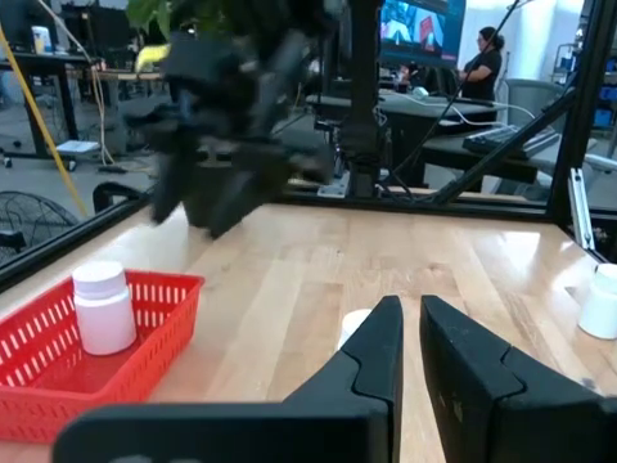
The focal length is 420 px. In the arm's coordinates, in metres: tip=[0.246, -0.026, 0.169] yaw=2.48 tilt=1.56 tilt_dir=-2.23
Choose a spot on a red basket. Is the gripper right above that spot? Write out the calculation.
Red basket: at (18, 391)
Where the gripper would land: below the image
Offset right in the image ≈ -0.202 m
Offset up in the image ≈ 0.094 m
Image right, in the arm's axes = (cos(yaw), sin(yaw)) = (cos(2.48), sin(2.48)) = (-0.789, 0.614)
Image up, in the arm's axes = (-sin(yaw), cos(yaw)) = (-0.614, -0.789)
Move = offset right × image right + offset up × image up = -0.202 × (-0.789, 0.614) + 0.094 × (-0.614, -0.789) = (0.102, -0.198) m
Target = tip + move = (0.246, -0.026) + (0.102, -0.198) = (0.348, -0.224) m
Distance to move = √(0.102² + (-0.198)²) = 0.223 m
Lined up (within 0.02 m)? 0.223 ≥ 0.02, so no
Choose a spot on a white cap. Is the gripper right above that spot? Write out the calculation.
White cap: at (98, 277)
Where the gripper would land: below the image
Offset right in the image ≈ -0.209 m
Offset up in the image ≈ 0.185 m
Image right, in the arm's axes = (cos(yaw), sin(yaw)) = (cos(2.48), sin(2.48)) = (-0.789, 0.614)
Image up, in the arm's axes = (-sin(yaw), cos(yaw)) = (-0.614, -0.789)
Move = offset right × image right + offset up × image up = -0.209 × (-0.789, 0.614) + 0.185 × (-0.614, -0.789) = (0.051, -0.274) m
Target = tip + move = (0.246, -0.026) + (0.051, -0.274) = (0.297, -0.300) m
Distance to move = √(0.051² + (-0.274)²) = 0.279 m
Lined up (within 0.02 m)? 0.279 ≥ 0.02, so no
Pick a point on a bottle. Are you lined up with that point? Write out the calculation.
Bottle: at (106, 326)
Where the gripper would land: below the image
Offset right in the image ≈ -0.208 m
Offset up in the image ≈ 0.184 m
Image right, in the arm's axes = (cos(yaw), sin(yaw)) = (cos(2.48), sin(2.48)) = (-0.789, 0.614)
Image up, in the arm's axes = (-sin(yaw), cos(yaw)) = (-0.614, -0.789)
Move = offset right × image right + offset up × image up = -0.208 × (-0.789, 0.614) + 0.184 × (-0.614, -0.789) = (0.051, -0.273) m
Target = tip + move = (0.246, -0.026) + (0.051, -0.273) = (0.297, -0.299) m
Distance to move = √(0.051² + (-0.273)²) = 0.278 m
Lined up (within 0.02 m)? 0.278 ≥ 0.02, so no
